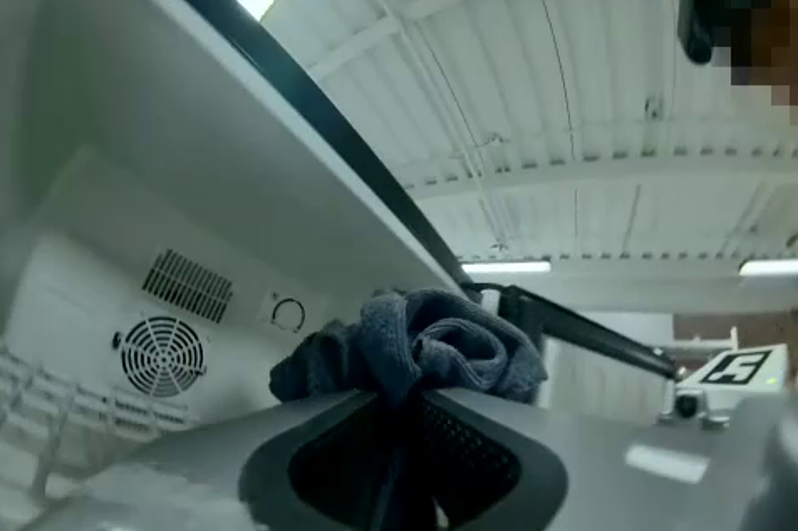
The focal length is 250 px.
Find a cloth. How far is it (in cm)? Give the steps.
Location: (416, 349)
Endpoints: (406, 296), (408, 394)
Size in pixels = √((408 - 406)² + (394 - 296)²) = 98 px
Physical size ≈ 4.2 cm
Distance from the camera = focal length · physical size / size in pixels = 250 · 4.2 / 98 = 10.7 cm
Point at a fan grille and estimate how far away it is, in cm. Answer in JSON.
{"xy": [163, 357], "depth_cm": 18.7}
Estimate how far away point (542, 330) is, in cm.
21.4
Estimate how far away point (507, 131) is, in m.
1.761
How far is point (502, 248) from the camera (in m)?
3.061
